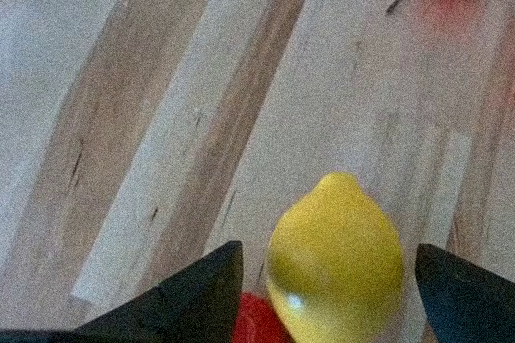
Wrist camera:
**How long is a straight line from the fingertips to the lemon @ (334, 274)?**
1.4 centimeters

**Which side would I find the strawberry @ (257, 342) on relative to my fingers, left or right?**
left

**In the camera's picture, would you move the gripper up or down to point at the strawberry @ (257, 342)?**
down

